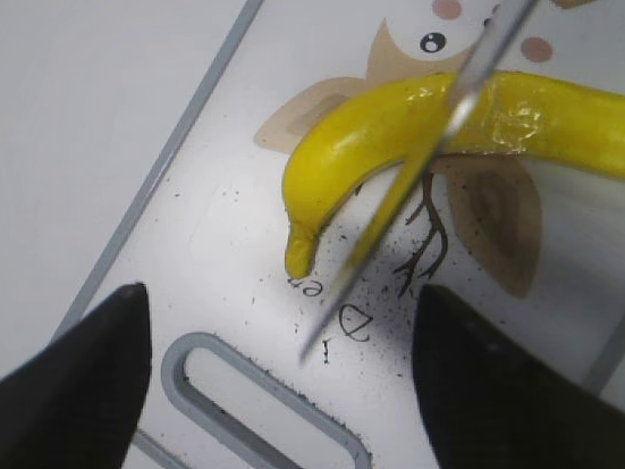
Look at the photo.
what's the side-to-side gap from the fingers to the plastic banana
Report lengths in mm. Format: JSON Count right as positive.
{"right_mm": 99}
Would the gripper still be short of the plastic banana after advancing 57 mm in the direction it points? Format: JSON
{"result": true}
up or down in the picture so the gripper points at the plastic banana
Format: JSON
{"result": "up"}
